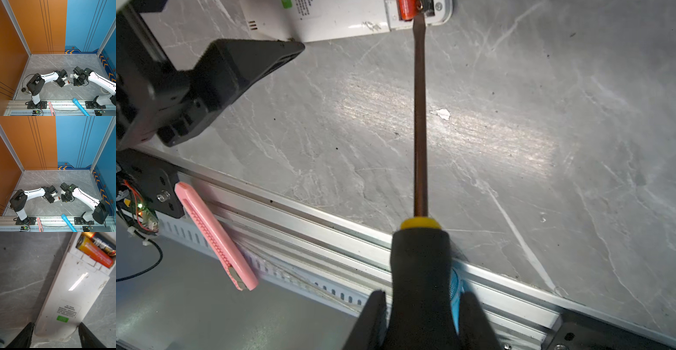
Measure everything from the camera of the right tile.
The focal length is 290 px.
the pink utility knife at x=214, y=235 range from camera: 350 millimeters
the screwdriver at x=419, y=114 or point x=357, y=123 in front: The screwdriver at x=419, y=114
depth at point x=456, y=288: 250 millimeters
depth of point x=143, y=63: 110 millimeters
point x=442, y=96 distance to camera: 190 millimeters
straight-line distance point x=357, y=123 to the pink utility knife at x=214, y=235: 231 millimeters
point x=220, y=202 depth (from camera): 347 millimeters
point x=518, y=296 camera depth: 257 millimeters
